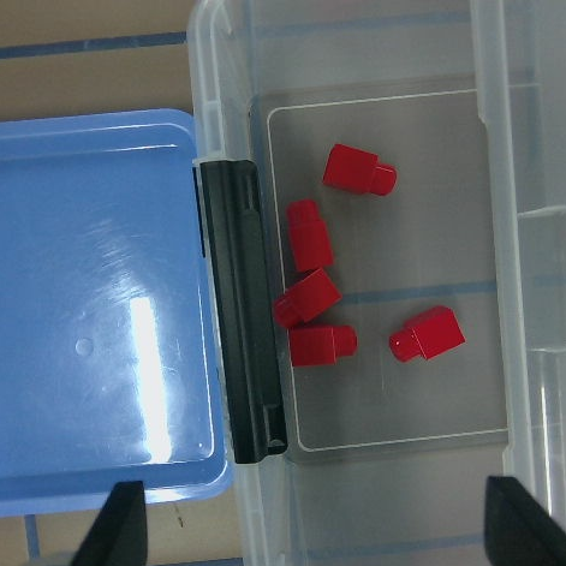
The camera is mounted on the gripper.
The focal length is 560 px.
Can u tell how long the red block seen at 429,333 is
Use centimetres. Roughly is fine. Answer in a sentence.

From one end to the other, the red block seen at 429,333 is roughly 6 cm.

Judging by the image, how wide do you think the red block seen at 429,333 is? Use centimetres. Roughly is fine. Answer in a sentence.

The estimated width of the red block seen at 429,333 is 4 cm.

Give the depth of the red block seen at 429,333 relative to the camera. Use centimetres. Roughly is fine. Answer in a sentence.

Along the camera's viewing axis, the red block seen at 429,333 is 47 cm out.

